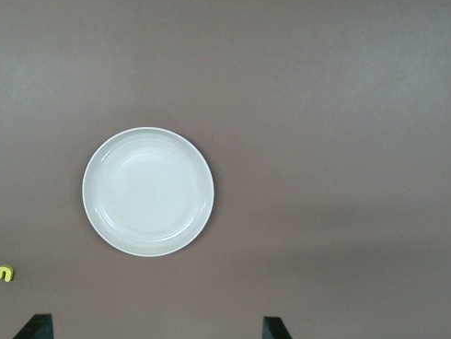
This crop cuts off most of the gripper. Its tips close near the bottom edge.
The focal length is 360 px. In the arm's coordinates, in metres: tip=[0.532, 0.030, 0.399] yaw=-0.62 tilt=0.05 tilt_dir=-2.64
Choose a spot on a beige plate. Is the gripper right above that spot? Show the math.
Beige plate: at (147, 191)
Going straight down, the gripper lands at: (180, 193)
Error right in the picture ≈ -0.050 m
Error up in the picture ≈ 0.003 m
Picture right, in the arm's axes = (cos(yaw), sin(yaw)) = (cos(-0.62), sin(-0.62)) = (0.814, -0.581)
Picture up, in the arm's axes = (-sin(yaw), cos(yaw)) = (0.581, 0.814)
Move = error right × picture right + error up × picture up = -0.050 × (0.814, -0.581) + 0.003 × (0.581, 0.814) = (-0.039, 0.031) m
New position = tip + move = (0.532, 0.030) + (-0.039, 0.031) = (0.493, 0.061) m
Length of the move = √((-0.039)² + 0.031²) = 0.050 m
Lined up (within 0.02 m)? 0.050 ≥ 0.02, so no
